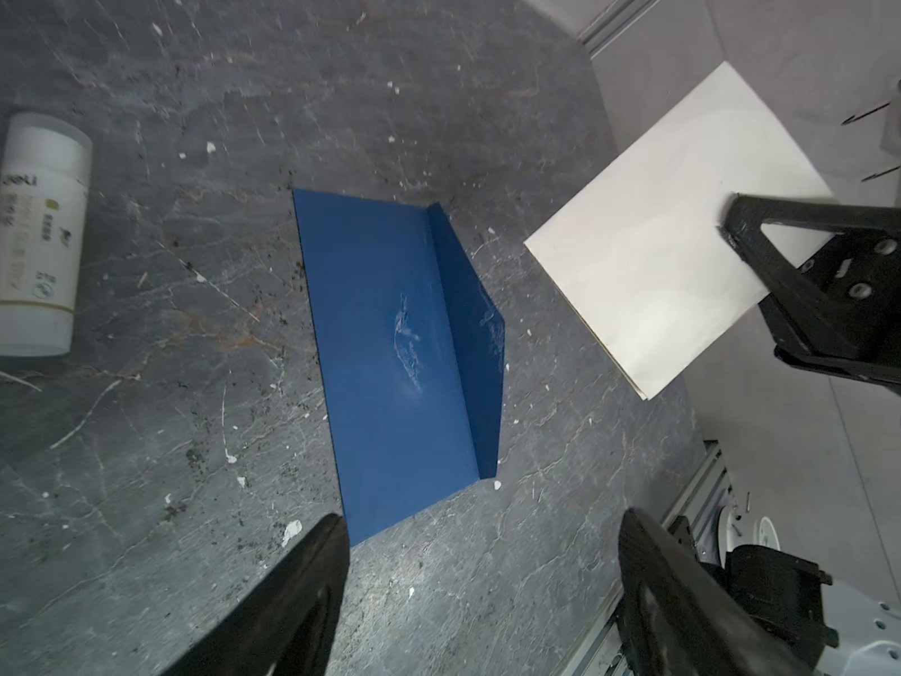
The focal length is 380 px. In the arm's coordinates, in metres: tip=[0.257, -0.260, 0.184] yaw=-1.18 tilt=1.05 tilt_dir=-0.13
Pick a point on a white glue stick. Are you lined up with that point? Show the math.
White glue stick: at (37, 228)
Spot straight below the gripper: (281, 512)
Offset right in the image ≈ -0.121 m
Offset up in the image ≈ 0.105 m
Image right, in the arm's axes = (cos(yaw), sin(yaw)) = (cos(-1.18), sin(-1.18)) = (0.381, -0.925)
Image up, in the arm's axes = (-sin(yaw), cos(yaw)) = (0.925, 0.381)
Move = offset right × image right + offset up × image up = -0.121 × (0.381, -0.925) + 0.105 × (0.925, 0.381) = (0.051, 0.152) m
Target = tip + move = (0.257, -0.260) + (0.051, 0.152) = (0.308, -0.108) m
Length of the move = √(0.051² + 0.152²) = 0.160 m
Lined up (within 0.02 m)? 0.160 ≥ 0.02, so no
